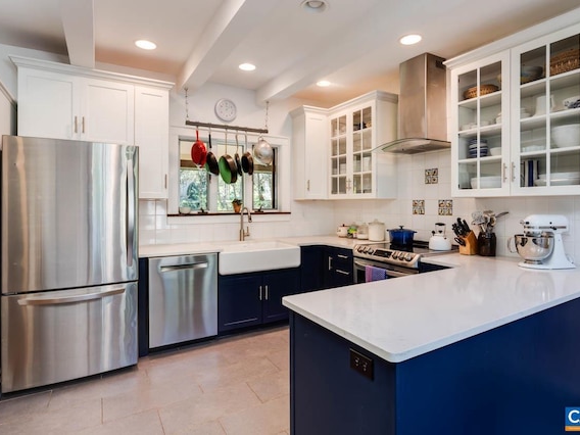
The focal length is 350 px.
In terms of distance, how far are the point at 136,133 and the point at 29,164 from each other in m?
0.94

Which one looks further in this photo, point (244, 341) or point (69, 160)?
point (244, 341)

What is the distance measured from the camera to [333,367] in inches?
50.9

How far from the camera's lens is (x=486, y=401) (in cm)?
125

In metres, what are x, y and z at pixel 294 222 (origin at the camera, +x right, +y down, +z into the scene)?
(0.06, 0.06, 4.39)

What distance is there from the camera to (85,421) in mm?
2108

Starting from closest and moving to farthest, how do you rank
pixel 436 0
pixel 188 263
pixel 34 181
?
pixel 436 0 < pixel 34 181 < pixel 188 263

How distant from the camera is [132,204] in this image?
2.70 metres

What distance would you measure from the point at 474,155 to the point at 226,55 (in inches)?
80.1

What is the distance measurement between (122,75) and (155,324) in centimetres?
212

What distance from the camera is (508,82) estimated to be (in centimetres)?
236

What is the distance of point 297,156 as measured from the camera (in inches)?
168

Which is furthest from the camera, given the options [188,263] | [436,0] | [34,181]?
[188,263]

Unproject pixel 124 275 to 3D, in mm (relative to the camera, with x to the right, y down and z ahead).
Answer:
(-1258, 438, 2693)

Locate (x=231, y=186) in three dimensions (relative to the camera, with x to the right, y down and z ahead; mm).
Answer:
(-674, -359, 4063)

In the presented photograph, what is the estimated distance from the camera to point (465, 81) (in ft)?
8.75

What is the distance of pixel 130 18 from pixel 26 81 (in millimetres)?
962

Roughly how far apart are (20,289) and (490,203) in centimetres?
350

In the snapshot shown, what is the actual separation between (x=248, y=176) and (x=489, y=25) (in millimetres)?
2668

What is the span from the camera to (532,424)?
1.46 metres

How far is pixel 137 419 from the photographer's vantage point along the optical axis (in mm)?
2122

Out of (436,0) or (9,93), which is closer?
(436,0)
